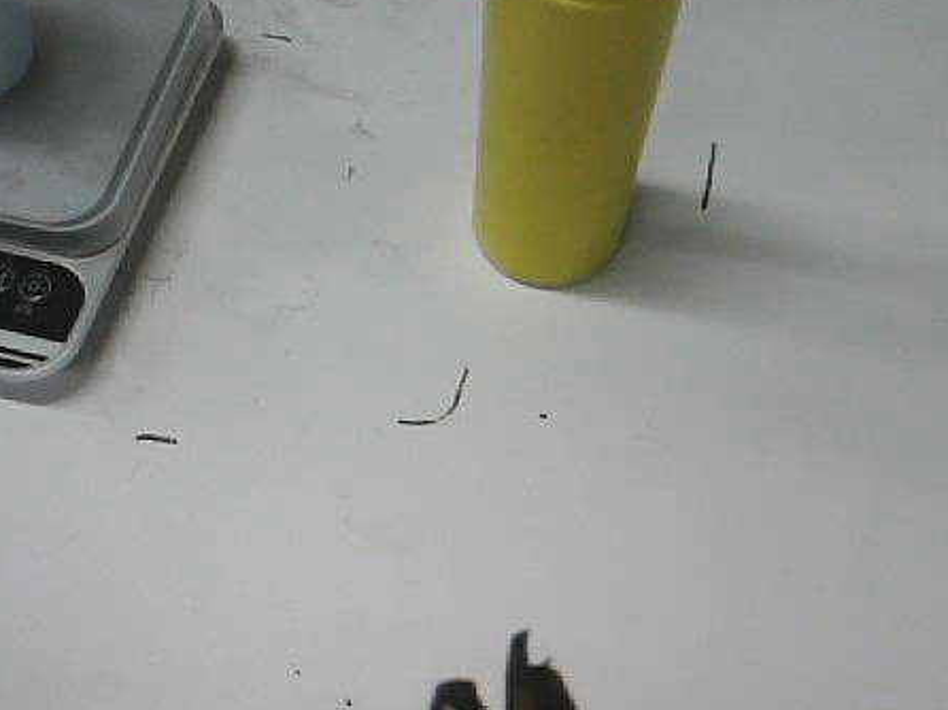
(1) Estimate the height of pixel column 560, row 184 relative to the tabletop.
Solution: 5.2 cm
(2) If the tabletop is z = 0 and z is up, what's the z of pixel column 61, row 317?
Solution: 2.2 cm
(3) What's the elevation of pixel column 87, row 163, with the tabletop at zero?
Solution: 3.8 cm
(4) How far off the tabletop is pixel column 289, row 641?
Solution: 0.0 cm
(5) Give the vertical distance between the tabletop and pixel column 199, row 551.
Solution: 0.0 cm
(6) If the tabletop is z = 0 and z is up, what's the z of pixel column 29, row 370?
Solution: 1.9 cm
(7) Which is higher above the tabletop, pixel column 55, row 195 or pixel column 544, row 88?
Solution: pixel column 544, row 88
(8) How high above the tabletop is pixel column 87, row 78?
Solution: 3.9 cm
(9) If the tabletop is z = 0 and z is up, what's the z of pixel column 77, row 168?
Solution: 3.7 cm
